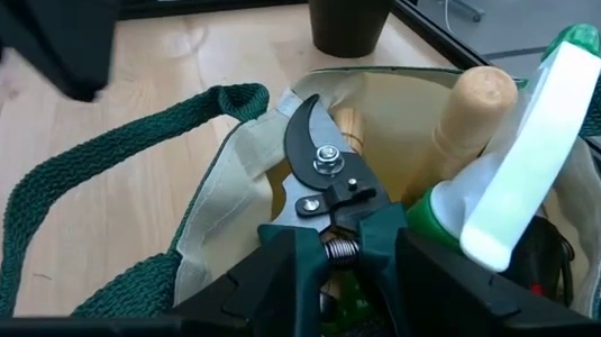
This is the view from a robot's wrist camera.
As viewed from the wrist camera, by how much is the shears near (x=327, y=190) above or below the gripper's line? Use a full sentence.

In gripper coordinates, the vertical delta from the gripper's pointing axis to the shears near (x=327, y=190) is 0.012 m up.

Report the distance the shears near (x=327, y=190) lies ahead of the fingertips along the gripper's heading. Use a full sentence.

Moving straight along its axis, the tool tip reaches the level of the shears near (x=327, y=190) after 0.013 m.

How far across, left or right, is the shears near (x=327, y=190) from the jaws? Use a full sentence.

To be in line with the shears near (x=327, y=190), the fingertips should slide 0.005 m to the left.

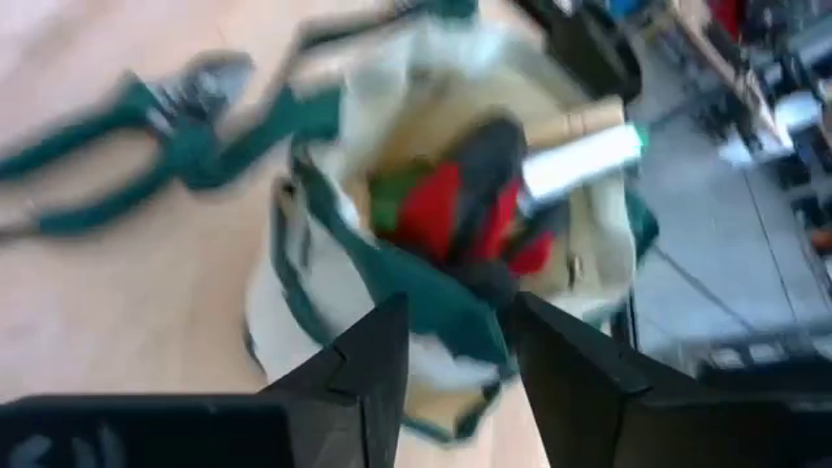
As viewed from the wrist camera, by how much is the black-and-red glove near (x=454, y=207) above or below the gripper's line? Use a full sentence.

In gripper coordinates, the vertical delta from the gripper's pointing axis to the black-and-red glove near (x=454, y=207) is 0.011 m up.

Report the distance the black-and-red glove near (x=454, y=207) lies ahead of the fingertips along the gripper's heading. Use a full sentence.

Moving straight along its axis, the tool tip reaches the level of the black-and-red glove near (x=454, y=207) after 0.054 m.

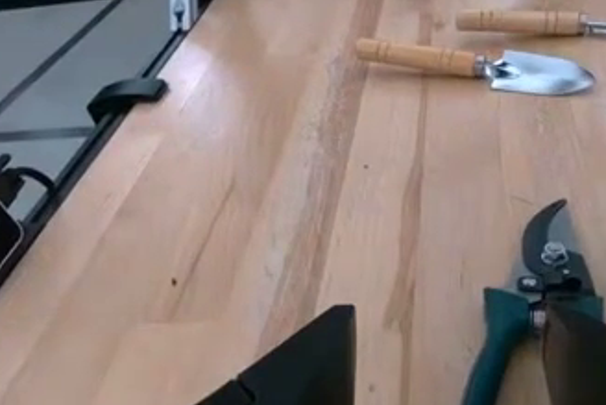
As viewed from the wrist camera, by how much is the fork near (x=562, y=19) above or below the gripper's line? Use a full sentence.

In gripper coordinates, the vertical delta from the gripper's pointing axis to the fork near (x=562, y=19) is 0.043 m up.

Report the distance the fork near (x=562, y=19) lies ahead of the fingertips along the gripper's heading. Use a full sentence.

Moving straight along its axis, the tool tip reaches the level of the fork near (x=562, y=19) after 0.383 m.

